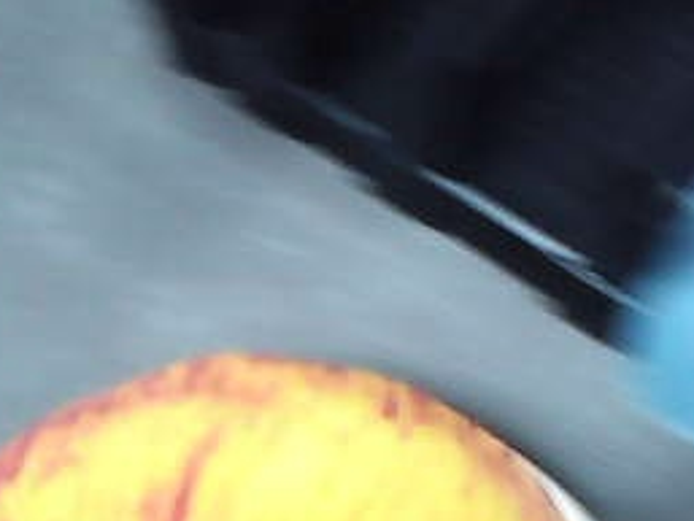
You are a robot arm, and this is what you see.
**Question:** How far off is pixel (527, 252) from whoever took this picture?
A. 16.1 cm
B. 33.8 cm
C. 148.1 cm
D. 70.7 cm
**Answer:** B

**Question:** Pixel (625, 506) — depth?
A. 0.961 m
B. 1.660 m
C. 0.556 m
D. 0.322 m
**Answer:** D

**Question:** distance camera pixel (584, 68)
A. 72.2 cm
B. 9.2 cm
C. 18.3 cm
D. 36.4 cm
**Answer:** D

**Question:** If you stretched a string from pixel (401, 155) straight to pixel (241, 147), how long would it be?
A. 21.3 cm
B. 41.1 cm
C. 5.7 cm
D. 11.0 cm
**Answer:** C

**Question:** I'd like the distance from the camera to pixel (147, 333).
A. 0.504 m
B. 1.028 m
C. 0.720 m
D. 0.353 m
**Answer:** D

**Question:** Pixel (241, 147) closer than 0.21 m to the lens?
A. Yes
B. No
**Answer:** B

